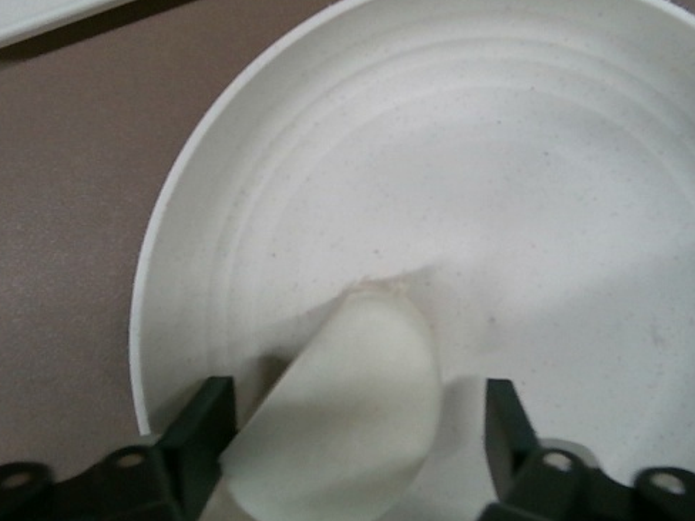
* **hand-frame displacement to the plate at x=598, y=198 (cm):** right: 7, then up: 7, then forward: 1
